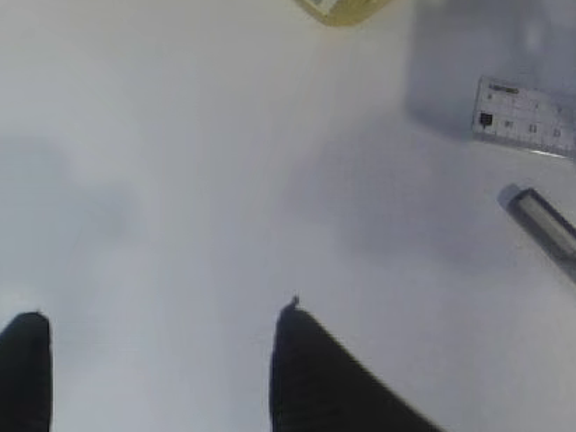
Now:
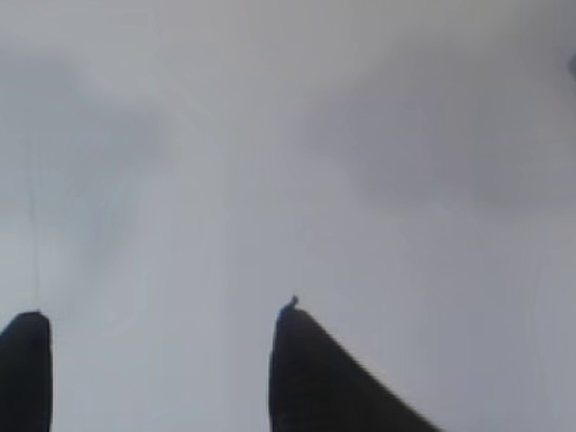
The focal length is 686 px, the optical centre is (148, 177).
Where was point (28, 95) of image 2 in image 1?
out of view
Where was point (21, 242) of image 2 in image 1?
out of view
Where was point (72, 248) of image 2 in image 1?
hidden
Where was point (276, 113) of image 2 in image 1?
[232, 252]
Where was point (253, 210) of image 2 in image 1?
[216, 346]
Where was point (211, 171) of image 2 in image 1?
[174, 309]
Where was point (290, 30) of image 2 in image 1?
[241, 174]
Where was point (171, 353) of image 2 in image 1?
out of view
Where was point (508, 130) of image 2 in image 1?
[448, 262]
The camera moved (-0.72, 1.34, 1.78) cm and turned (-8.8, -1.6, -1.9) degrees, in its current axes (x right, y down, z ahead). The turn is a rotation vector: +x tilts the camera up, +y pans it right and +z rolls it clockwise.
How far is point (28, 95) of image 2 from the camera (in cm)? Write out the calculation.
In image 1: out of view, so can't triangulate
Estimated depth ~ 27.3 cm
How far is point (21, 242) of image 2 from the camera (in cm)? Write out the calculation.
In image 1: out of view, so can't triangulate
Estimated depth ~ 27.1 cm
